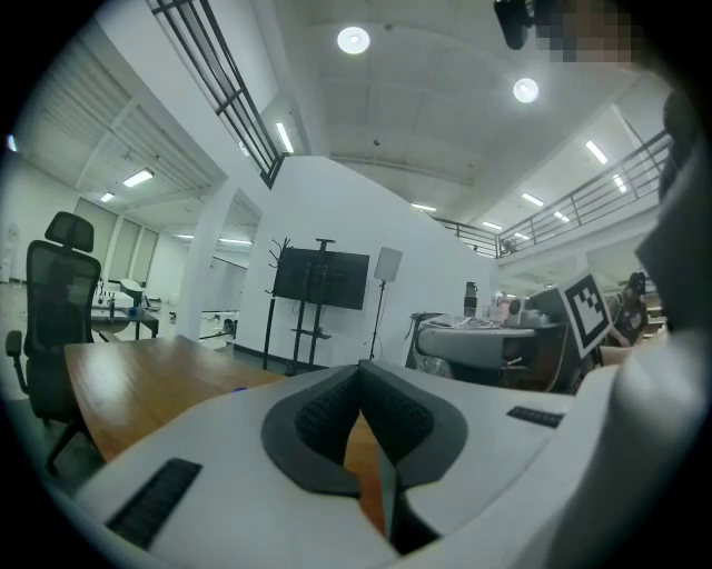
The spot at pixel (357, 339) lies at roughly 87.9 in from the camera.
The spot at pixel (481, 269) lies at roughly 98.0 in from the camera.
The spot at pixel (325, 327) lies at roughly 88.3 in from the camera.
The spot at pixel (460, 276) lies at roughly 96.4 in from the camera.
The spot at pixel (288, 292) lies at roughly 80.4 in from the camera.
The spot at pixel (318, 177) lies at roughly 103.1 in from the camera.
